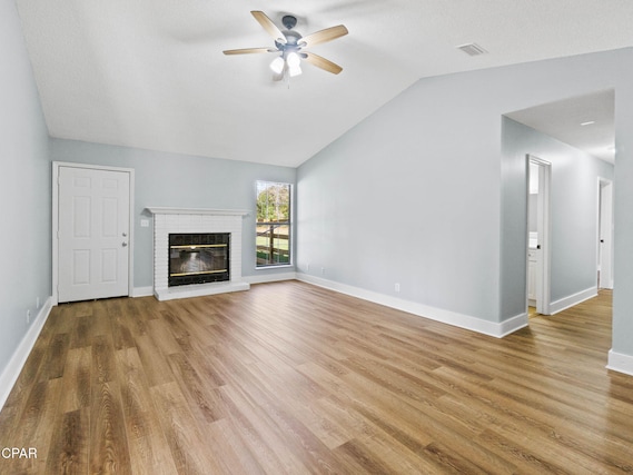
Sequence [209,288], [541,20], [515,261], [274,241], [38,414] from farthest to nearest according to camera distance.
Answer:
[274,241], [209,288], [515,261], [541,20], [38,414]

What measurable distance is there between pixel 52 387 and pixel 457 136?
4.73 meters

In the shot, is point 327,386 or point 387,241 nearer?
point 327,386

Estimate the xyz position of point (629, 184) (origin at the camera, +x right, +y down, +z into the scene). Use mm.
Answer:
(2687, -459, 2788)

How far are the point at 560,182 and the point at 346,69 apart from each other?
136 inches

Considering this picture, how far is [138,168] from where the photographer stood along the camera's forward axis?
5373 mm

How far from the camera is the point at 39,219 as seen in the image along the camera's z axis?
3.86 m

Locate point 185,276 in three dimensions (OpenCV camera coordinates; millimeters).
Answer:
(-2331, 691, 5651)

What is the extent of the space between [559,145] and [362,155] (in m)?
2.78

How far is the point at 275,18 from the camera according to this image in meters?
3.01

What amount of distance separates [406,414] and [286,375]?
0.99 meters

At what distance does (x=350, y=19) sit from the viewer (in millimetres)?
3032

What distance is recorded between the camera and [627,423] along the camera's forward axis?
6.84 ft

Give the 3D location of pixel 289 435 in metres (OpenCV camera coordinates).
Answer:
(-0.16, 1.18, 1.90)

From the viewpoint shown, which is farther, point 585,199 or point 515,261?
point 585,199

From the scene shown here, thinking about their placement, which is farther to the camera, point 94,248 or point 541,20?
point 94,248

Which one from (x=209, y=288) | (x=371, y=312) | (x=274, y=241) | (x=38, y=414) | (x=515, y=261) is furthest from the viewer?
(x=274, y=241)

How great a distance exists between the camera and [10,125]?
2451mm

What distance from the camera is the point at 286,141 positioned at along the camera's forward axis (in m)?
5.84

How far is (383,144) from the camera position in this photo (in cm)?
496

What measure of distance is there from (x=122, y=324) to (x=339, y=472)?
342 cm

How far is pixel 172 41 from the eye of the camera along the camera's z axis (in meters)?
3.24

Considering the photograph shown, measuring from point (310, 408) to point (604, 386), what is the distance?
2352mm
